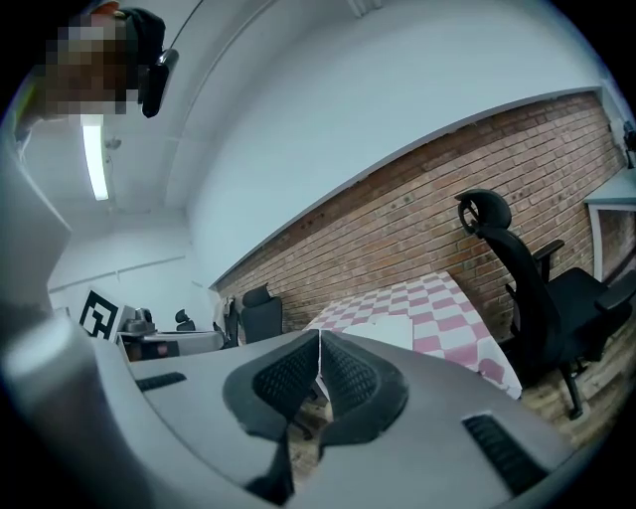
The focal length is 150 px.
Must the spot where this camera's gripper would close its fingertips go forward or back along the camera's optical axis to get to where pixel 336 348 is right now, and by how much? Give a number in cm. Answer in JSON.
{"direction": "back", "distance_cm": 2.6}

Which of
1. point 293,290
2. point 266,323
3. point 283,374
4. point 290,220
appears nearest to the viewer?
point 283,374

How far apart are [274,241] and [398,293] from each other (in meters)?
1.088

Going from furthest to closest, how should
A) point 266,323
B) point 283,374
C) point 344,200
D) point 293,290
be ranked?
point 293,290, point 266,323, point 344,200, point 283,374

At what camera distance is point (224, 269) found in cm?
177.4

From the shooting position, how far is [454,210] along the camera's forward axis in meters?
0.625

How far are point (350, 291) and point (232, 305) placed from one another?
1.431 meters

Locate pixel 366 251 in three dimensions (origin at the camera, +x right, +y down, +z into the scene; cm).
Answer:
(29.9, -1.7, 93.0)

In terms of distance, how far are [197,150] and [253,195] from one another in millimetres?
1518

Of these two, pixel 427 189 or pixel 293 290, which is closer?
pixel 427 189

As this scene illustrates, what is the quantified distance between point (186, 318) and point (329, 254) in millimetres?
2329

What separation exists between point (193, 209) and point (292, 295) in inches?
97.58

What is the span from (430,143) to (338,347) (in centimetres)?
104.6

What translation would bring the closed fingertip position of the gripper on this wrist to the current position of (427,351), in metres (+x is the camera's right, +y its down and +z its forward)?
(0.289, 0.201, 0.192)

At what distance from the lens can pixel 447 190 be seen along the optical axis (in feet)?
2.051

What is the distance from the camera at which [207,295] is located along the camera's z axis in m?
2.326

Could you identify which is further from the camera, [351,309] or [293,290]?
[293,290]

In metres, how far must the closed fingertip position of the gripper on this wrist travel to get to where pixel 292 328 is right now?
1.541

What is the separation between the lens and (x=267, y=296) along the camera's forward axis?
1195mm

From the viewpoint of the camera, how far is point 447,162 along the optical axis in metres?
0.588

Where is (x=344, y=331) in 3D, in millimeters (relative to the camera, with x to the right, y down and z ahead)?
(107, 332, 593)

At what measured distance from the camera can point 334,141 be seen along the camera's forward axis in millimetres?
770

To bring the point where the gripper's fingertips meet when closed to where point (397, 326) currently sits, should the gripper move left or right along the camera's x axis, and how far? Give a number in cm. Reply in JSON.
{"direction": "right", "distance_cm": 27.5}

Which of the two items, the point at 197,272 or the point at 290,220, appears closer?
the point at 290,220

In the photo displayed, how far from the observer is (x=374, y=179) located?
82.1 centimetres

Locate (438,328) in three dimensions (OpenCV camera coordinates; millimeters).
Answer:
(356, 224, 351)

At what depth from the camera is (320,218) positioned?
106.2 centimetres
